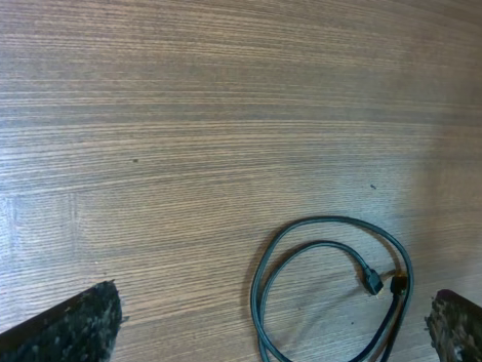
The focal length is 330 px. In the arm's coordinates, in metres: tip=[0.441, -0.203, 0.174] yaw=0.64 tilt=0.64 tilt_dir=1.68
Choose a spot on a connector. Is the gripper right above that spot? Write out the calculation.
Connector: at (372, 277)
Going straight down, the gripper lands at: (197, 245)
Offset right in the picture ~ 0.167 m
Offset up in the picture ~ -0.033 m
Picture right, in the arm's axes = (cos(yaw), sin(yaw)) = (cos(0.64), sin(0.64)) = (0.802, 0.597)
Picture up, in the arm's axes = (-sin(yaw), cos(yaw)) = (-0.597, 0.802)
Move = offset right * picture right + offset up * picture up = 0.167 * (0.802, 0.597) + (-0.033) * (-0.597, 0.802) = (0.154, 0.073) m
Target = tip + move = (0.441, -0.203) + (0.154, 0.073) = (0.595, -0.130) m
Distance to move = sqrt(0.154**2 + 0.073**2) = 0.170 m
Lined up (within 0.02 m)? 0.170 >= 0.02, so no
